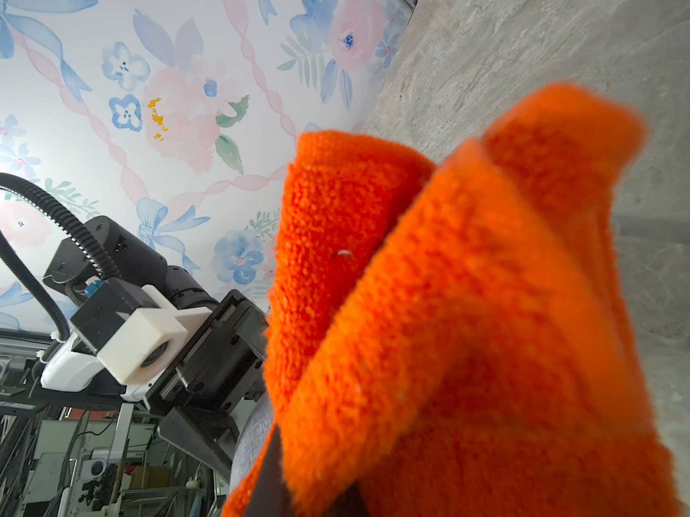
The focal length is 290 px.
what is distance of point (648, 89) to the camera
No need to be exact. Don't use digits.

thirty-one centimetres

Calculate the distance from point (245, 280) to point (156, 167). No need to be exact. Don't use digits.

thirty-three centimetres

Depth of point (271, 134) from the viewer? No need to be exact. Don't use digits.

sixty-six centimetres

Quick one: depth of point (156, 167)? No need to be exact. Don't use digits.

fifty-six centimetres

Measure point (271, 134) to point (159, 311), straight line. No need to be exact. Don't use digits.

sixty centimetres

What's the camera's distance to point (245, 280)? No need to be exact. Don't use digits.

seventy-seven centimetres

